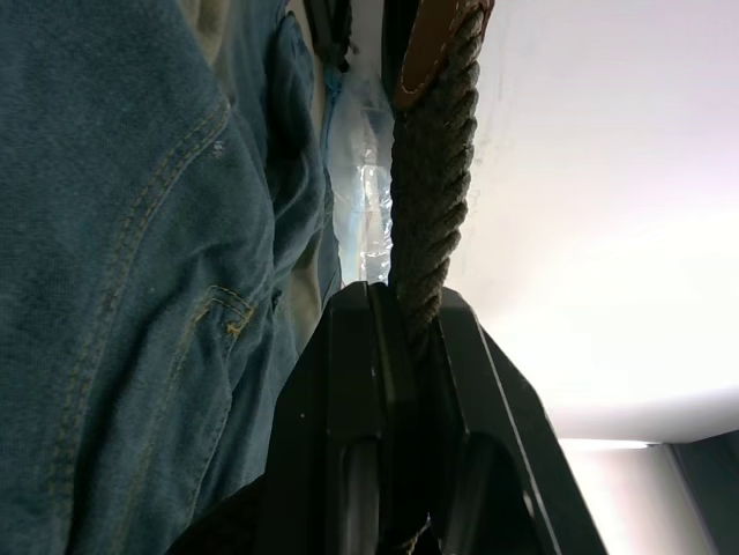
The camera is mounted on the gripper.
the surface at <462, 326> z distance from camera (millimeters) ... 70
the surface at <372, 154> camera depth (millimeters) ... 563
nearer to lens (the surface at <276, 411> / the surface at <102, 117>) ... surface at <276, 411>
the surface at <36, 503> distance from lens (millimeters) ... 113
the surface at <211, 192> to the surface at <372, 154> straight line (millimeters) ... 398
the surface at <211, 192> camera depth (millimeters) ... 188
